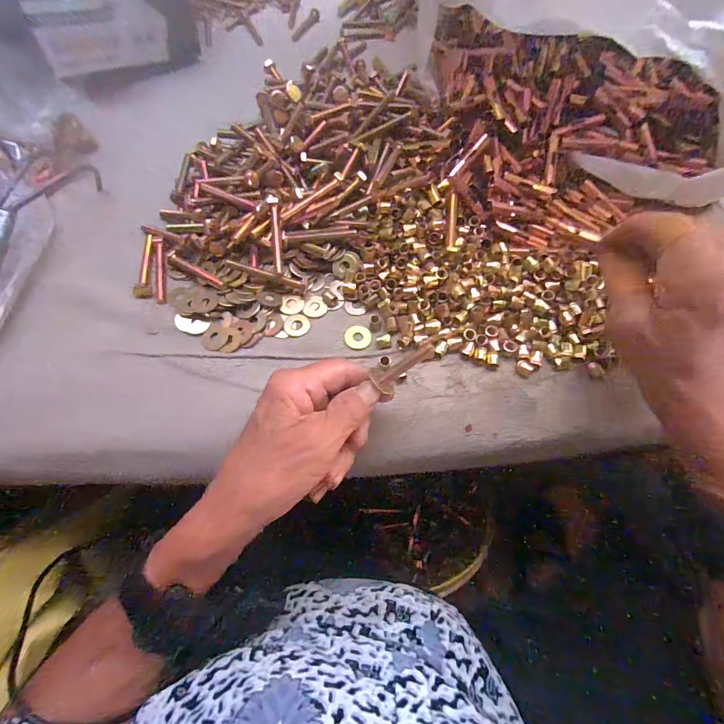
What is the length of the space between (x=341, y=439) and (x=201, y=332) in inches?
6.23

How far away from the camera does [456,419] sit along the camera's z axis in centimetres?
27.0

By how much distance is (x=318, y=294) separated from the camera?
313 mm

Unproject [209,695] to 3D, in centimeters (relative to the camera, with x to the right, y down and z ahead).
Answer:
(-8.3, 18.2, 20.0)

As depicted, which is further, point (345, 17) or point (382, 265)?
point (345, 17)

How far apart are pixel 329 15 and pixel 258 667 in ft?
2.326

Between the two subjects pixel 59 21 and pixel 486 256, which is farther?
pixel 59 21

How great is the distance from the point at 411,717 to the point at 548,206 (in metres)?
0.368

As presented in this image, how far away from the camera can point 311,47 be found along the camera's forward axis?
19.05 inches

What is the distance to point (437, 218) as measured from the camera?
11.97 inches

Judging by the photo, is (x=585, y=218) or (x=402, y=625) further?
(x=585, y=218)

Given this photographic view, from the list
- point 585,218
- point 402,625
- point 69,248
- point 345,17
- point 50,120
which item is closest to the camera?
point 402,625

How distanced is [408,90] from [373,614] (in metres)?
0.448

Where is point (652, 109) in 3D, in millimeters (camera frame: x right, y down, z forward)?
(257, -224, 324)

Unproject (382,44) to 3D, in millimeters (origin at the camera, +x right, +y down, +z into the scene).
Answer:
(26, -401, 463)

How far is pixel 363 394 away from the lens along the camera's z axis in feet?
0.749

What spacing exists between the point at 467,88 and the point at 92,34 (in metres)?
0.405

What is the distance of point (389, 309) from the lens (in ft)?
0.956

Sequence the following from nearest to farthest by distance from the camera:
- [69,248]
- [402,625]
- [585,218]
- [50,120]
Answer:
[402,625], [585,218], [69,248], [50,120]

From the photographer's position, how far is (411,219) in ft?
1.012

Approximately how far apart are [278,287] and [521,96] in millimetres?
293

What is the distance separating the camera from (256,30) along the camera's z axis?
47.7 cm

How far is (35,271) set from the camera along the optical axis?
11.99 inches
